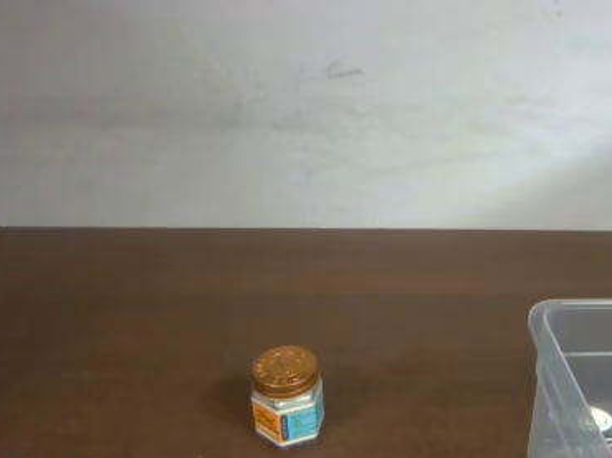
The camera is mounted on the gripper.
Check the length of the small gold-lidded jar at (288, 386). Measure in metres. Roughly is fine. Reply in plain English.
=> Tip to tip, the small gold-lidded jar at (288, 386) measures about 0.06 m.
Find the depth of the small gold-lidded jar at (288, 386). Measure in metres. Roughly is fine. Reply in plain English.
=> The z-distance from the camera to the small gold-lidded jar at (288, 386) is 0.32 m.
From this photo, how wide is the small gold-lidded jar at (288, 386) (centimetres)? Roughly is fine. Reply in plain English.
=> The true width of the small gold-lidded jar at (288, 386) is 4 cm.
